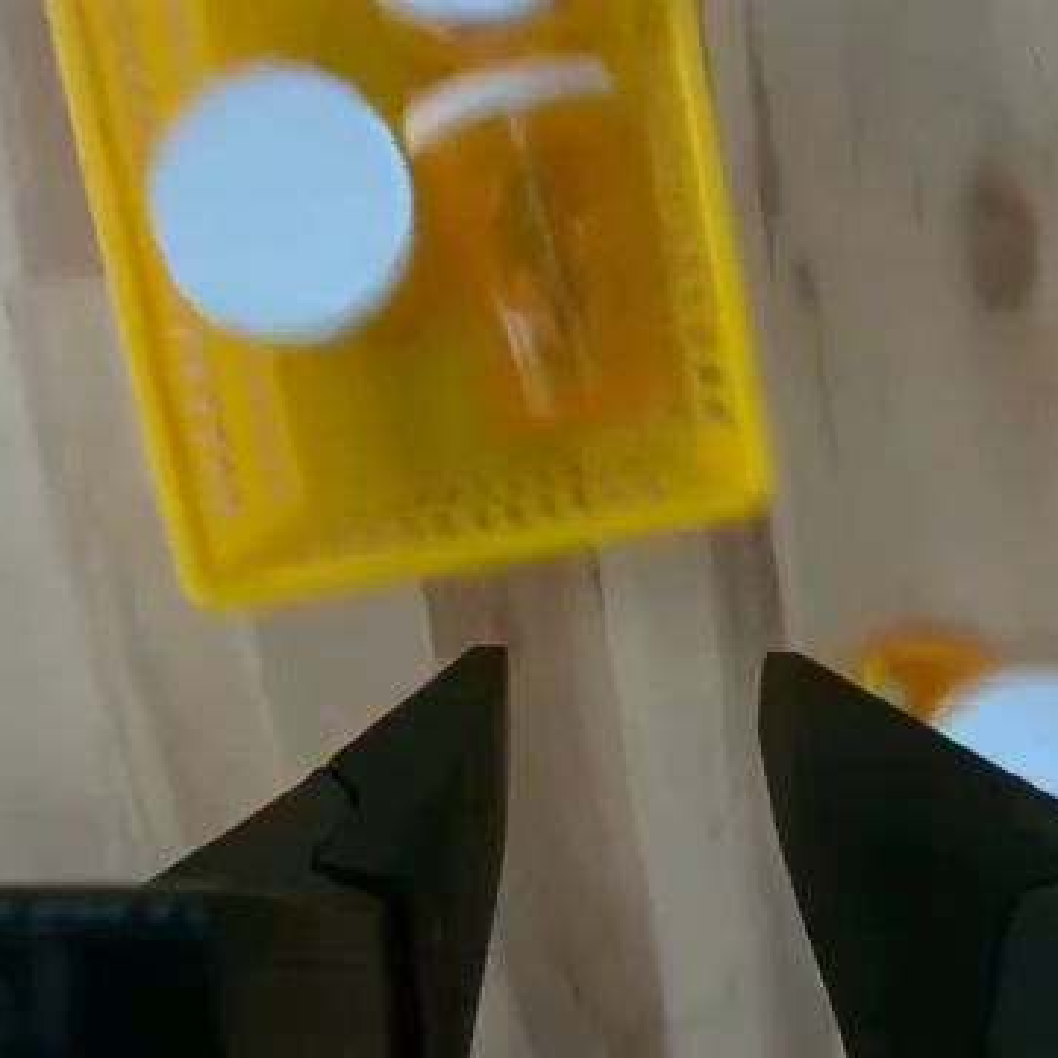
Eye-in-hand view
Wedging a spacer between the pill bottle at (x=1030, y=715) and the round white cap at (x=277, y=166), should it be placed just right or left of the pill bottle at (x=1030, y=715) in the image?
left
If I'm facing the camera, should I look to my right or left of the pill bottle at (x=1030, y=715) to find the round white cap at (x=277, y=166)?
right
Cropping in from just one edge, from which edge, top or bottom, would the round white cap at (x=277, y=166) survive longer than the pill bottle at (x=1030, y=715)?
bottom
Swinging the camera left or right: which one points it more at the yellow basket at (x=342, y=483)?
left
